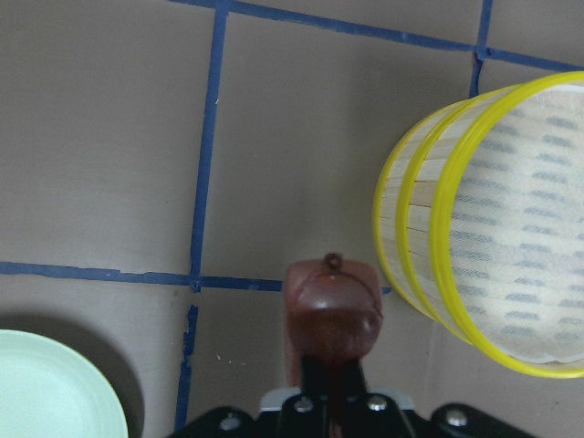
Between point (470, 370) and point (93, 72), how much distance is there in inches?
17.87

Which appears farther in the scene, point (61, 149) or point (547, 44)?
point (547, 44)

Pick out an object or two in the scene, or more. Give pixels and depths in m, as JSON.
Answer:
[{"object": "steamer wall", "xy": [411, 228], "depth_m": 0.325}]

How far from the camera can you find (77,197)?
35.7 cm

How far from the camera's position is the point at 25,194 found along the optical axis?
0.350 m

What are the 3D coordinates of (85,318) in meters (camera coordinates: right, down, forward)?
(-0.181, 0.084, 0.366)

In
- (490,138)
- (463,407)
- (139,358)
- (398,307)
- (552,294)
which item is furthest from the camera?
(398,307)

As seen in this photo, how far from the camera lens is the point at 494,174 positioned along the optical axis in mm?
324

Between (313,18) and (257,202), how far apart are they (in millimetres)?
172

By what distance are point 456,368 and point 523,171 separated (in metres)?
0.217

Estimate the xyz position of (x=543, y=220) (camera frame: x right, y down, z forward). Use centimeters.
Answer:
(19.8, 0.0, 33.6)

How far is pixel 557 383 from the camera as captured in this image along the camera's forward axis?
0.456 meters

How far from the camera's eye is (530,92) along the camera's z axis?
283 mm

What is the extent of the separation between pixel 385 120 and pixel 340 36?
8.6cm

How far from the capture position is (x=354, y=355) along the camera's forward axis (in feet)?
0.472

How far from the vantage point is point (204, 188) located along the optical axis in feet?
1.230

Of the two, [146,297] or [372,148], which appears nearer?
[146,297]

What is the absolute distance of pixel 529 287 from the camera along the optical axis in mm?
339
